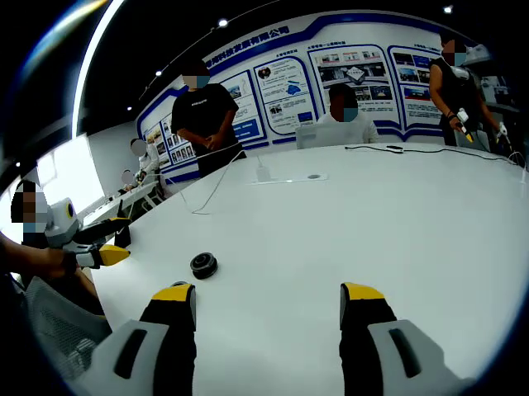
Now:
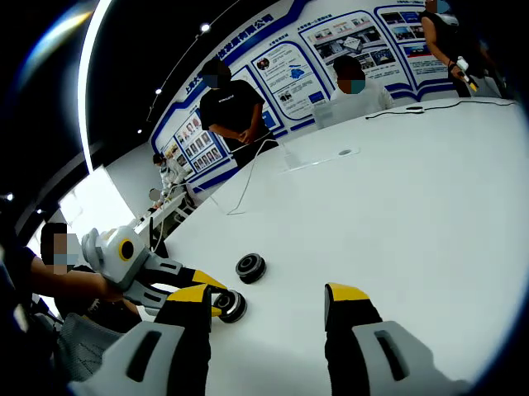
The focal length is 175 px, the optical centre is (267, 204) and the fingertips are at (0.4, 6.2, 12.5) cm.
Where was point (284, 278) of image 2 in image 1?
[236, 278]
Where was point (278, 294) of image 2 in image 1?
[229, 292]
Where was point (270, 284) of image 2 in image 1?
[221, 282]
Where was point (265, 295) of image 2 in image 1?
[216, 292]
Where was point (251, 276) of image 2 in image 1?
[203, 273]
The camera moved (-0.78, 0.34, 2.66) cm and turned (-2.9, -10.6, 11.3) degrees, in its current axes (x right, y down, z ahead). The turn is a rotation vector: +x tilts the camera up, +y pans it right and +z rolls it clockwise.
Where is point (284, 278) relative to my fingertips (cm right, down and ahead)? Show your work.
In image 1: (236, 278)
Lens distortion: small
Corrected for the turn = (236, 278) rotated by (2.9, 10.6, -11.3) degrees = (283, 269)
Disparity in y = 269 - 278 = -9 px, too small to triangulate
Depth by eye ~ 20.4 cm
Right of the camera ~ 2.1 cm
Down from the camera ~ 9.3 cm
From the fingertips = (right, down, depth) - fingertips = (2.1, 9.3, 20.4) - (0.4, 6.2, 12.5) = (1.7, 3.1, 7.9) cm
Between the fingers? no
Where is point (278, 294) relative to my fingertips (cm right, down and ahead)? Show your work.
In image 1: (229, 292)
Lens distortion: too large to triangulate
Depth by eye ~ 18.6 cm
Right of the camera ~ 1.2 cm
Down from the camera ~ 10.7 cm
From the fingertips = (right, down, depth) - fingertips = (1.2, 10.7, 18.6) - (0.4, 6.2, 12.5) = (0.8, 4.5, 6.1) cm
Between the fingers? no
